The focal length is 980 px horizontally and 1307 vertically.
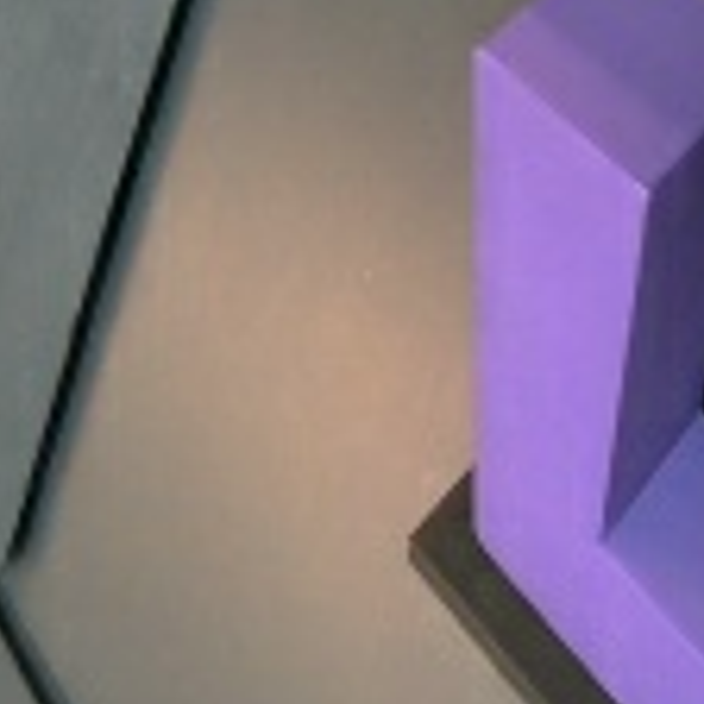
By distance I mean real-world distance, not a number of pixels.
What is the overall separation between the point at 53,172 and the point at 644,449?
0.215 metres

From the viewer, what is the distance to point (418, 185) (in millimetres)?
253

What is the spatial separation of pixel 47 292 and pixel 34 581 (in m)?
0.082

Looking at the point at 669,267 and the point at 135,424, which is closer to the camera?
the point at 669,267

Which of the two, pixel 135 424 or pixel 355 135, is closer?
pixel 355 135

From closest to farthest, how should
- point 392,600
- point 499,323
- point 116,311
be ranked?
point 499,323
point 392,600
point 116,311

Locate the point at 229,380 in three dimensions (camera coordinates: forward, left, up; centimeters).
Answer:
(29.8, 3.5, -0.6)

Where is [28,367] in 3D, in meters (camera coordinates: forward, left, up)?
(0.336, 0.103, -0.003)

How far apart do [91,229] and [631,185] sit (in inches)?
9.23

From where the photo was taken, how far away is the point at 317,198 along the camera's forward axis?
275 mm

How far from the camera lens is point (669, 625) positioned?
15.8cm

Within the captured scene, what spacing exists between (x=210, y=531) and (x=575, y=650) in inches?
5.54

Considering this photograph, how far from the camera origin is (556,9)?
133 mm

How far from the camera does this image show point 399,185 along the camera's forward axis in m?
0.257

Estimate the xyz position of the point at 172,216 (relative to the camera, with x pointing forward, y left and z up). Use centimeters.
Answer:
(31.2, 5.4, 3.2)

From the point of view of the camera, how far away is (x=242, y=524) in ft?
0.973

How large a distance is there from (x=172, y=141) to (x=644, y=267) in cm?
21.2

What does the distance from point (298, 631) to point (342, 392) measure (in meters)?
0.053

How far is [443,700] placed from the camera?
253mm

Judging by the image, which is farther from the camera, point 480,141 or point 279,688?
point 279,688

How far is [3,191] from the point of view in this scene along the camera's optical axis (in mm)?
318

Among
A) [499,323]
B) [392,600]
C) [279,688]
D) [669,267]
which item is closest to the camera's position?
[669,267]

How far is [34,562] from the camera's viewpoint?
0.362 m
